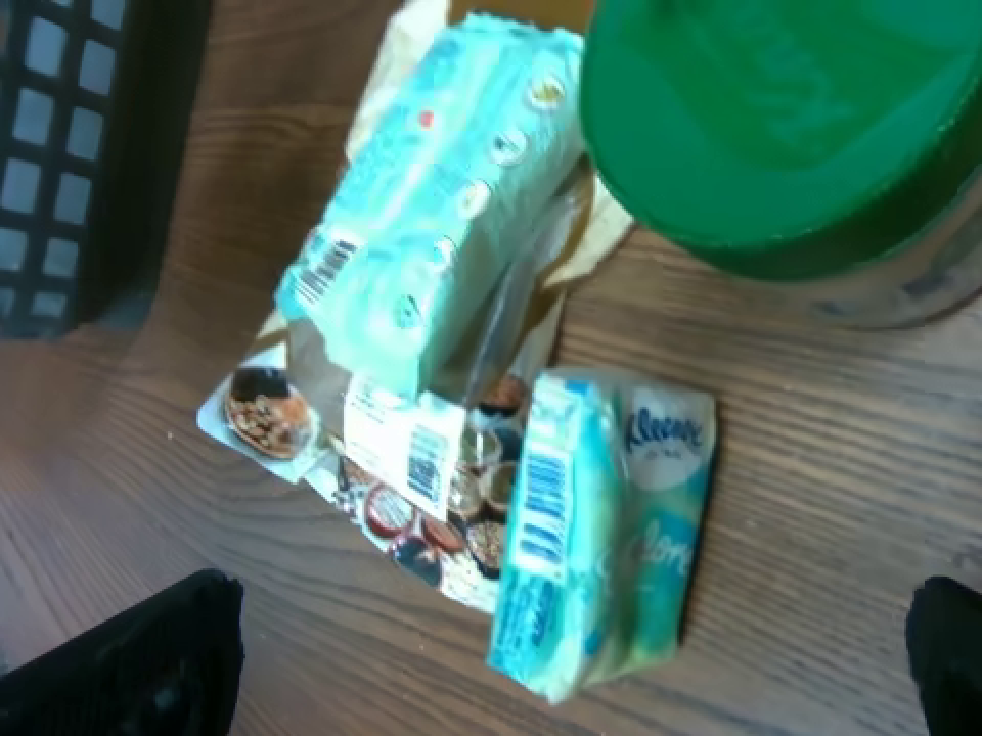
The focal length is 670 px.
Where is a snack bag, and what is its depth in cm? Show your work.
Position in the image: (612, 477)
Edge pixels: (569, 695), (633, 376)
Apparent size = √((633 - 569)² + (695 - 376)²) = 325 px
Real size ≈ 7.5 cm
Depth = focal length · real size / apparent size = 670 · 7.5 / 325 = 15.5 cm
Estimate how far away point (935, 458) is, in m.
0.15
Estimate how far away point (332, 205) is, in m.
0.22
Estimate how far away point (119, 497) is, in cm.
42.2
